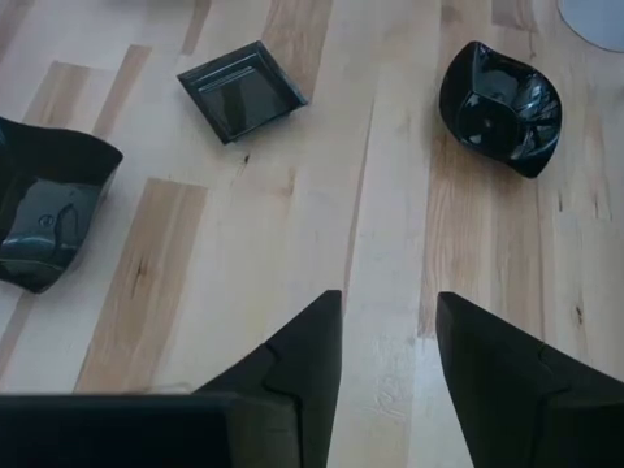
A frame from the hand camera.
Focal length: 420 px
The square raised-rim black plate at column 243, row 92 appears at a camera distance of 0.282 meters.
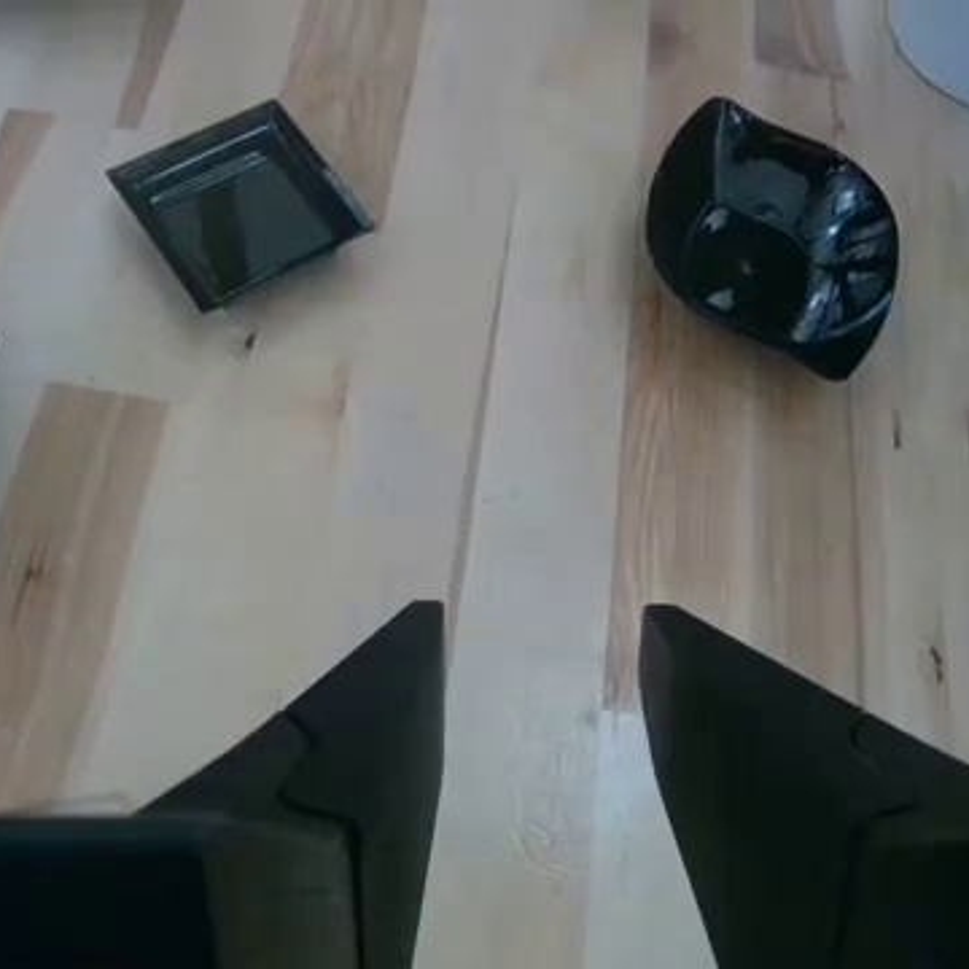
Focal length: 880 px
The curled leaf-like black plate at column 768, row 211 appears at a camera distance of 0.296 meters.
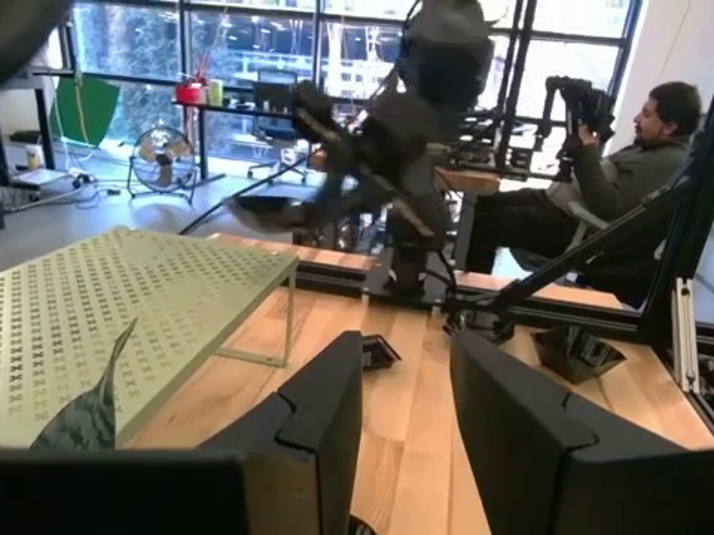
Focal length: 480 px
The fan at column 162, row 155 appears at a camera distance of 4.155 meters.
